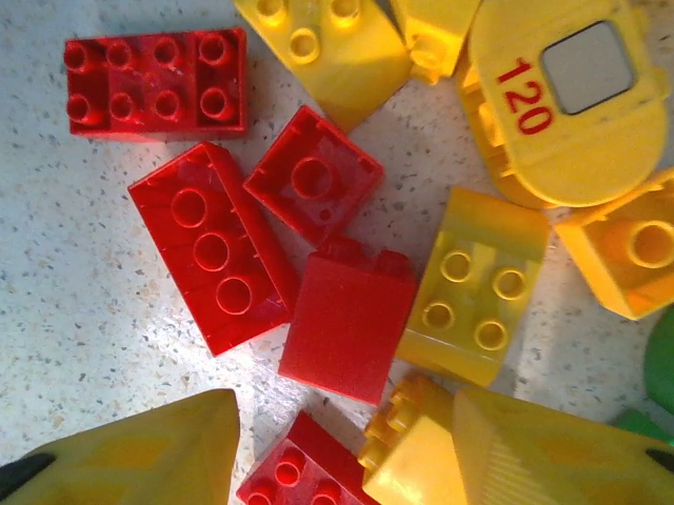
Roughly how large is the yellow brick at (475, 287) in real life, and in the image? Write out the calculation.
True size ≈ 5.7 cm
Edge pixels: (446, 373), (505, 202)
Size in pixels = √((505 − 446)² + (373 − 202)²) = 181 px
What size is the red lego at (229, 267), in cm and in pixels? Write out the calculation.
True size ≈ 6.2 cm
Edge pixels: (174, 160), (263, 332)
Size in pixels = √((263 − 174)² + (332 − 160)²) = 194 px
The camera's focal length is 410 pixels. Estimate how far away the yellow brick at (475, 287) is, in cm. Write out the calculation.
Distance from the camera = focal length × true size / size in pixels = 410 × 5.7 / 181 = 12.9 cm
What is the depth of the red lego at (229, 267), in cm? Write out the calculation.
Distance from the camera = focal length × true size / size in pixels = 410 × 6.2 / 194 = 13.1 cm
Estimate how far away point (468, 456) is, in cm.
8.4
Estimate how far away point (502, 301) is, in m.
0.122
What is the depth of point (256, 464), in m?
0.160
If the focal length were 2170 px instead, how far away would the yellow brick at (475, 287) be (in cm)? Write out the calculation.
Distance from the camera = focal length × true size / size in pixels = 2170 × 5.7 / 181 = 68.3 cm
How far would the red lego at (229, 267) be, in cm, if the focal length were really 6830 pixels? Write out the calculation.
Distance from the camera = focal length × true size / size in pixels = 6830 × 6.2 / 194 = 218.3 cm
